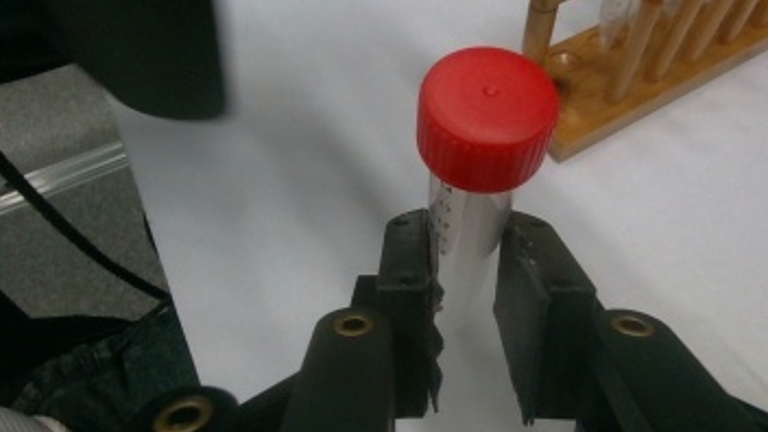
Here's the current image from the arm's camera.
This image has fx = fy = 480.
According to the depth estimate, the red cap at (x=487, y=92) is 2 inches from the camera.
